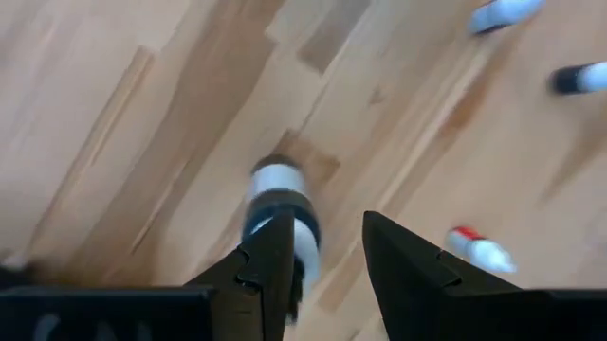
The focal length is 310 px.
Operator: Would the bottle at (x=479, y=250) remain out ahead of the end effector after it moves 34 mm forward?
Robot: Yes.
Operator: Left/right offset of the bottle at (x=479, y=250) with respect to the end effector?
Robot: Right 0.106 m.
